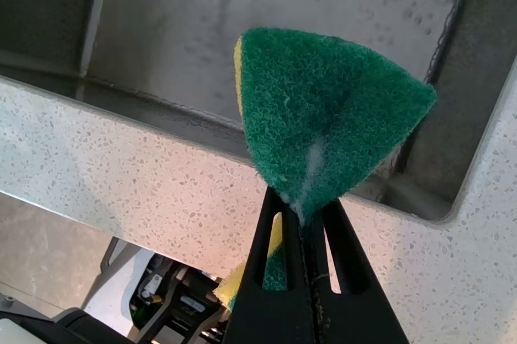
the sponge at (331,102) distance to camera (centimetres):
10
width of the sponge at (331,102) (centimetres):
4
